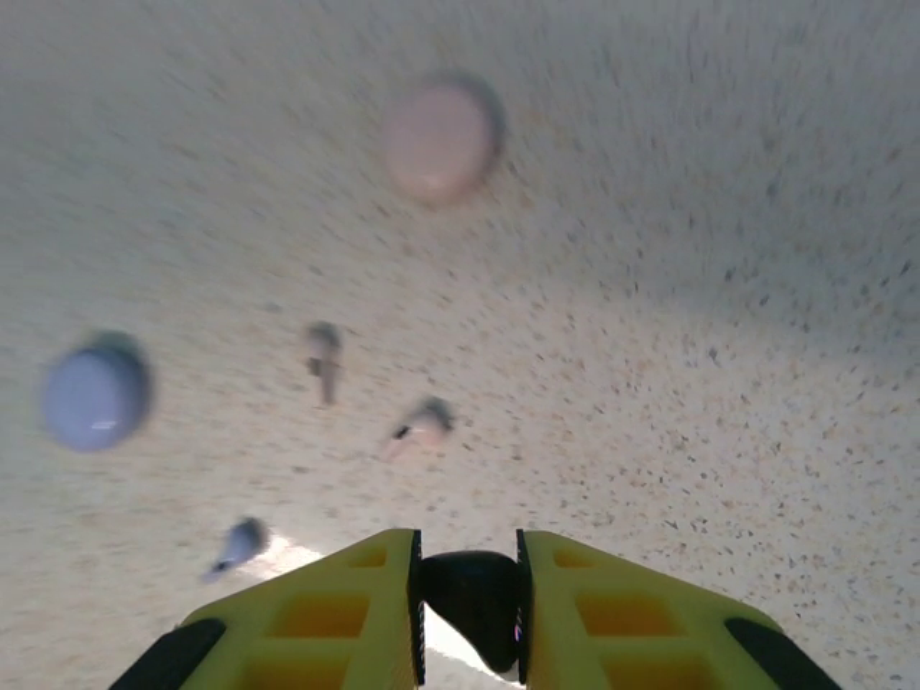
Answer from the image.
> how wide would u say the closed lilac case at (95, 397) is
Roughly 4.8 cm
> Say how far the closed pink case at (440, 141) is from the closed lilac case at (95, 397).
Roughly 19.4 cm
